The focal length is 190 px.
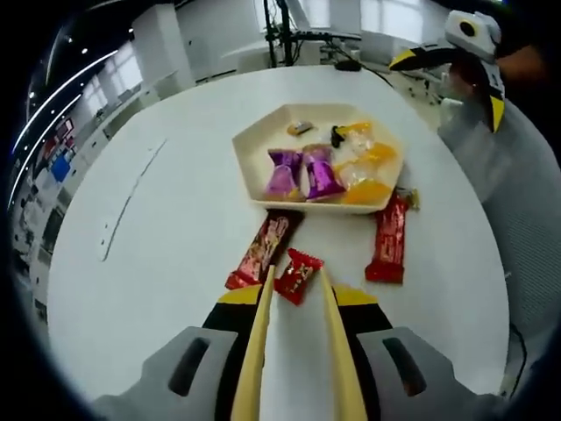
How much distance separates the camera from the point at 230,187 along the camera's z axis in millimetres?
220

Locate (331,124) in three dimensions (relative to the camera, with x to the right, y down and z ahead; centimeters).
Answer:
(5.9, -13.2, 27.1)

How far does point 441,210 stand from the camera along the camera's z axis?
17.1 centimetres

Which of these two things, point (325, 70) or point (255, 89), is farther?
point (325, 70)

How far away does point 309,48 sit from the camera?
62.92 inches

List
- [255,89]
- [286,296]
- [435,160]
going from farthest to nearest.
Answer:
[255,89] → [435,160] → [286,296]

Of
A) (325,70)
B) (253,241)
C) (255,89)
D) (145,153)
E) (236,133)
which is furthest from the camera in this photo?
(325,70)

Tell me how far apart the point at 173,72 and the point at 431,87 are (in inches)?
189.28

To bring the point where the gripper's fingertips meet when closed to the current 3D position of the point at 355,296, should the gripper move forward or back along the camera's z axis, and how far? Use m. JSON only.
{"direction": "back", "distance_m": 0.036}

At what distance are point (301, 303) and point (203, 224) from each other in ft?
0.443

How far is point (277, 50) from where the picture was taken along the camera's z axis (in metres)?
1.285

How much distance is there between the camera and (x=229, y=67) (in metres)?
3.384

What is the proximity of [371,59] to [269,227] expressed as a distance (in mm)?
2862

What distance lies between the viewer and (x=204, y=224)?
0.192 metres

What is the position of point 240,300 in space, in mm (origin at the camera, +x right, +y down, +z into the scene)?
(-28, 48, 84)

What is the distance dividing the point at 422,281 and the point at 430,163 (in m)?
0.177

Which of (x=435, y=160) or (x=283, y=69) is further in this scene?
(x=283, y=69)

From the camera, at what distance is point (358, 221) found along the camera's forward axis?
0.178 meters

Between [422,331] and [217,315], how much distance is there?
16.4cm

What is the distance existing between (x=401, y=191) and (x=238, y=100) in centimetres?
41.2

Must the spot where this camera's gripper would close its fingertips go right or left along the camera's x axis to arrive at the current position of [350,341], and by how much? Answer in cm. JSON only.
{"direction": "right", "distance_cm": 2.5}

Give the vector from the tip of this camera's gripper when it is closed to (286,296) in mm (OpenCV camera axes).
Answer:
(-4, 21, 14)

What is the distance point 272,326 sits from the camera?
129 millimetres

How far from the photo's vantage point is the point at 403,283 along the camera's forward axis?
136 millimetres

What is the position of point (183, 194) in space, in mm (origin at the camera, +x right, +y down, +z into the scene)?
(-153, -19, 223)

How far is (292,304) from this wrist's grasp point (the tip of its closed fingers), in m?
0.033
